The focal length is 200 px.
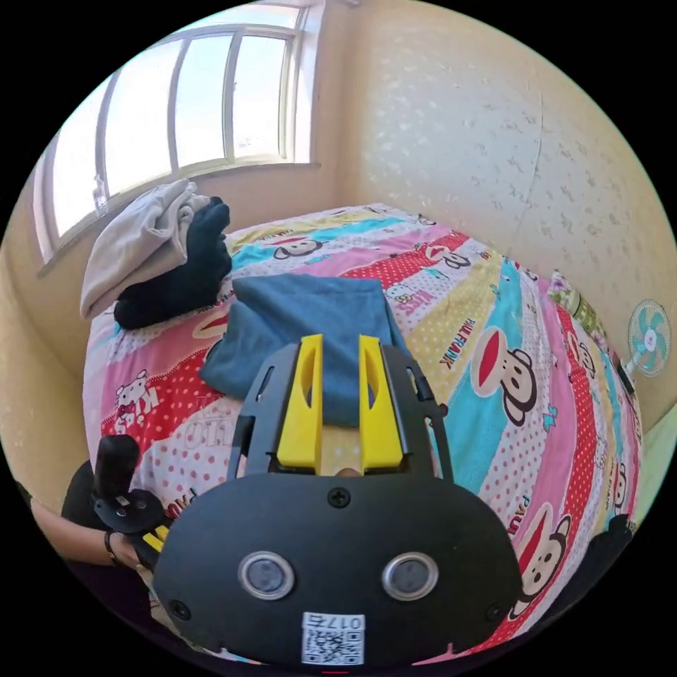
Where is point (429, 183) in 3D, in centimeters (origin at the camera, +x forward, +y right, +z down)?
(84.8, 51.3, -93.5)

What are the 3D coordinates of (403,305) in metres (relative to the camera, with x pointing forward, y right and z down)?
(0.398, 0.133, -0.086)

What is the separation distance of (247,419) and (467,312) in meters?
0.49

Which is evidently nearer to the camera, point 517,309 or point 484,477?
point 484,477

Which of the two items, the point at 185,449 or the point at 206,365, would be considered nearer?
the point at 185,449

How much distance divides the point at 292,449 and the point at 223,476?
201 millimetres

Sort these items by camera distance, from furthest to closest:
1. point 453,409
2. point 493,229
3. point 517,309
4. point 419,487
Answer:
point 493,229
point 517,309
point 453,409
point 419,487

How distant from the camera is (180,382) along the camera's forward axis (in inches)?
9.76

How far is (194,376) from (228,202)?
1105mm

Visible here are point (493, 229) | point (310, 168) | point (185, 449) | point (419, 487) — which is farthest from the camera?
point (310, 168)

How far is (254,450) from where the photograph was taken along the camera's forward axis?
60 mm

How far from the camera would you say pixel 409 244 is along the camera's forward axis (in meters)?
0.66

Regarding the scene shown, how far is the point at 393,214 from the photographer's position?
0.94 metres

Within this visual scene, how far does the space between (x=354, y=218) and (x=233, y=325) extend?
2.656 feet

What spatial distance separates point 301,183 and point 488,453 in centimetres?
154.8

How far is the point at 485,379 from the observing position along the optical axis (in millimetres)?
291

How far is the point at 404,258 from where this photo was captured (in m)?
0.57

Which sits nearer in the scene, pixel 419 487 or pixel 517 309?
pixel 419 487

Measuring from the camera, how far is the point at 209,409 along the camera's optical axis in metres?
0.23

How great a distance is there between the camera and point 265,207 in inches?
39.06

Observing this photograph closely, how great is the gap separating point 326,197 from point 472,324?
137.3 centimetres

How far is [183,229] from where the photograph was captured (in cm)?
23.1

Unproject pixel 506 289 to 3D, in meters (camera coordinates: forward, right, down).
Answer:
(0.550, 0.602, -0.204)
